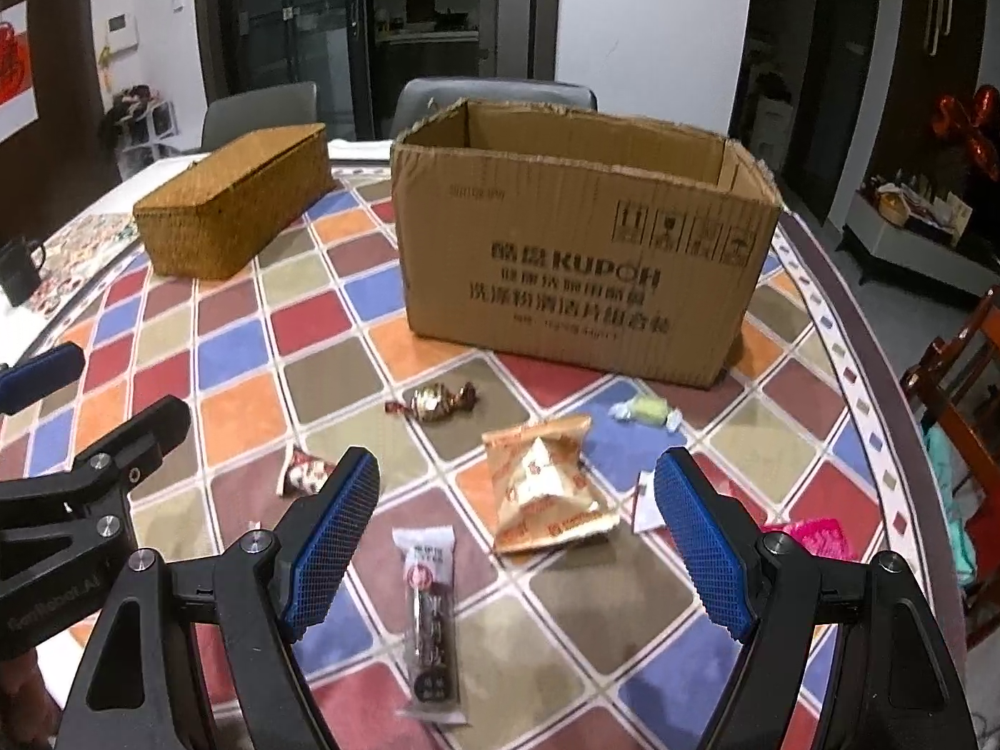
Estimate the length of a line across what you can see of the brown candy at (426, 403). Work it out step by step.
Real span ≈ 6.0 cm
Opposite edges: (387, 411), (476, 393)
Span in the image = √((476 − 387)² + (411 − 393)²) = 91 px
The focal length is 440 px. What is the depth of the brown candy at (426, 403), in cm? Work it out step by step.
Depth = focal length × real span ÷ span in the image = 440 × 6.0 ÷ 91 = 29.0 cm
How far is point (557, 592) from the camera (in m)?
0.19
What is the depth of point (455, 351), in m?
0.32
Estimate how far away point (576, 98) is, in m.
0.66
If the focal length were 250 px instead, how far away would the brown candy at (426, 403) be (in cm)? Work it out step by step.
Depth = focal length × real span ÷ span in the image = 250 × 6.0 ÷ 91 = 16.5 cm
